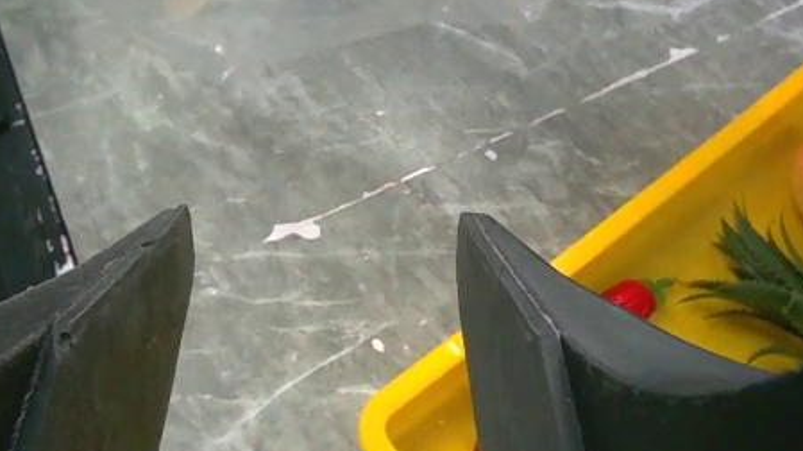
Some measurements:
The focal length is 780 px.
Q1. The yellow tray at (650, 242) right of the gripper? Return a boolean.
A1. true

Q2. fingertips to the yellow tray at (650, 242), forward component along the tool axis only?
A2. around 6.1 inches

